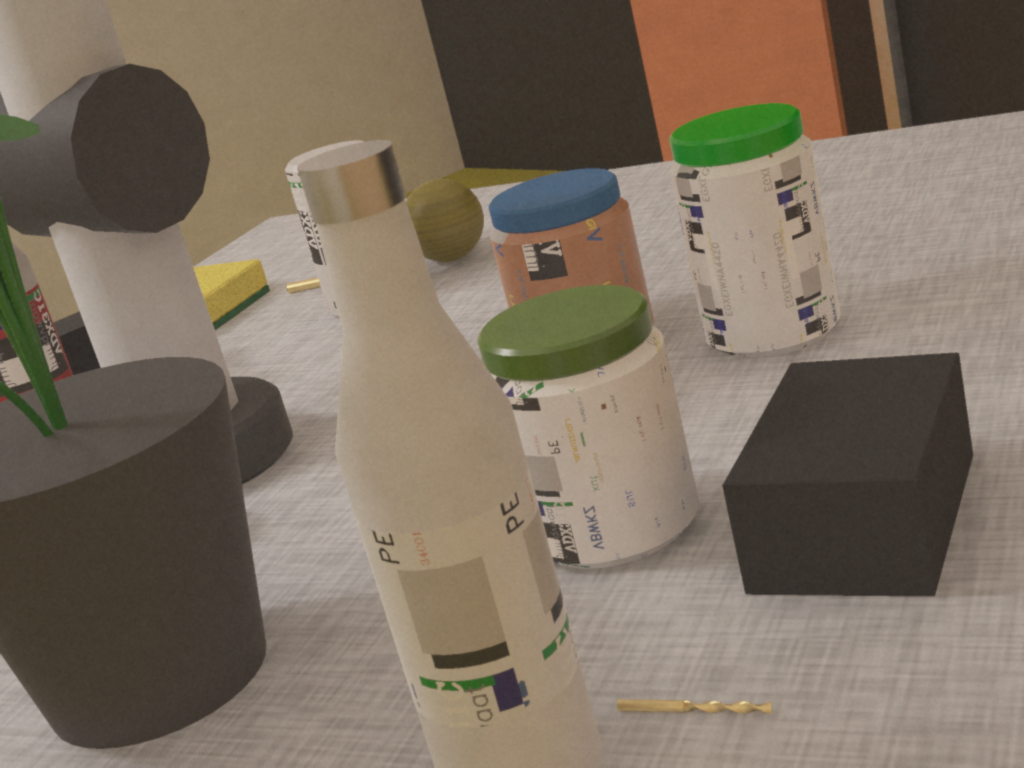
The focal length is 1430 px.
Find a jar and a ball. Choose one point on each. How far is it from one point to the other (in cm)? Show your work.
Jar: pixel (595, 422), depth ~ 60.7 cm
Ball: pixel (445, 219), depth ~ 112.3 cm
Offset in the image plane ~ 17.0 cm
Depth offset = 112.3 - 60.7 = 51.6 cm
Straight-line distance = sqrt(offset in the image plane**2 + depth offset**2) = sqrt(17.0**2 + 51.6**2) = 54.3 cm
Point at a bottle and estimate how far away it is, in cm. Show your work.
Location: (443, 492)
Edge pixels: (347, 490), (521, 443)
Span in the image = sqrt((521 - 347)**2 + (490 - 443)**2) = 180 px
Real span ~ 5.8 cm
Distance from the camera = focal length * real span / span in the image = 1430 * 5.8 / 180 = 46.1 cm
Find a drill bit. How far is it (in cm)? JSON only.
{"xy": [689, 706], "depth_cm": 52.4}
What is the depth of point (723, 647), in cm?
55.9
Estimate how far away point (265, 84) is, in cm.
466.8
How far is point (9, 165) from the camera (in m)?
0.78
